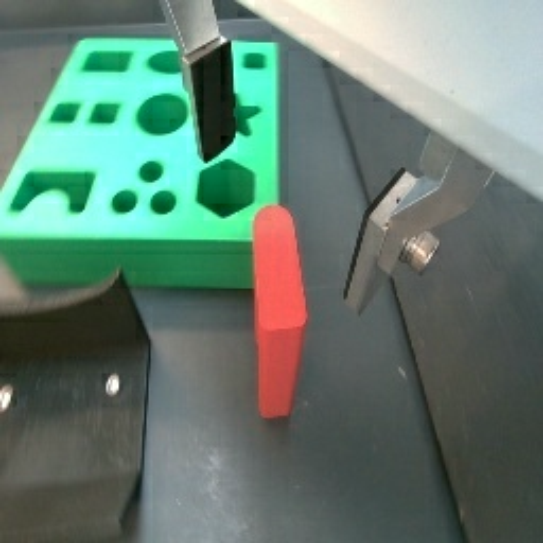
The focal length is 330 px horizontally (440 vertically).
What's the camera's distance to the point at (113, 505) (cm)? A rough figure will do. Don't use digits.
Answer: nineteen centimetres
Find the distance between the point at (77, 448) and the camera. [cm] A rough figure will do. Don't use digits.
Answer: twenty-two centimetres
If you stretched a string from the point at (111, 56) straight to the point at (531, 249), how long would it be (cm)? A rough figure will do. Don't use digits.
Answer: forty-three centimetres
How far into the scene is the point at (24, 512), counting from the camera (cm)? A rough figure will do. Don't use digits.
Answer: nineteen centimetres
Depth comparison between the point at (111, 56) and the point at (185, 153): which is farther?
Answer: the point at (111, 56)
please estimate depth for the point at (244, 465)
[cm] A rough figure will do. Don't use digits.
Answer: twenty-three centimetres
What's the camera's distance to the point at (531, 249) (cm)? A rough figure will do. Don't use digits.
Answer: twenty-two centimetres
Please compute the straight-line distance between the point at (77, 448) and the point at (24, 512). [cm] A rough figure will do. Don't use digits.
Answer: four centimetres
